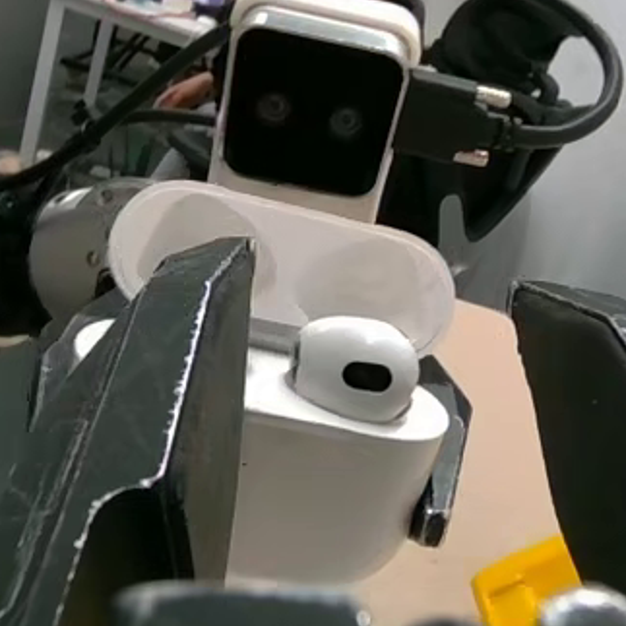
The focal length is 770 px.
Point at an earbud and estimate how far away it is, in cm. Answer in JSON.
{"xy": [353, 363], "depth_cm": 10.9}
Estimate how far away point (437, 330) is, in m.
0.12
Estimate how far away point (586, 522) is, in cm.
8.0
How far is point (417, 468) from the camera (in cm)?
11.3
